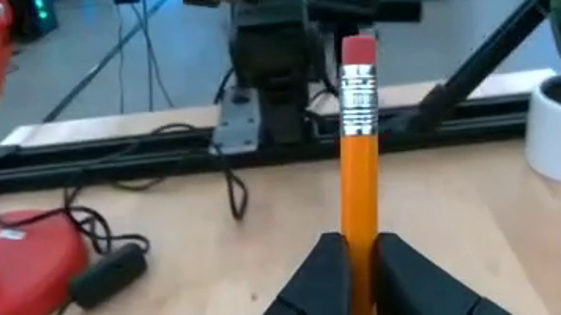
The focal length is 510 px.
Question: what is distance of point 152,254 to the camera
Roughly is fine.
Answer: Around 43 centimeters.

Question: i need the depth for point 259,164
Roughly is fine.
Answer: About 53 centimeters.

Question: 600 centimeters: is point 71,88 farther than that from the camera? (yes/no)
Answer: No.

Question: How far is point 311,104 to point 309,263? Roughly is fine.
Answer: Around 52 centimeters.

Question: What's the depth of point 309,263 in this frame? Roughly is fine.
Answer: Roughly 9 centimeters from the viewpoint.

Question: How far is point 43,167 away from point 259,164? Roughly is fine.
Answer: Roughly 24 centimeters.

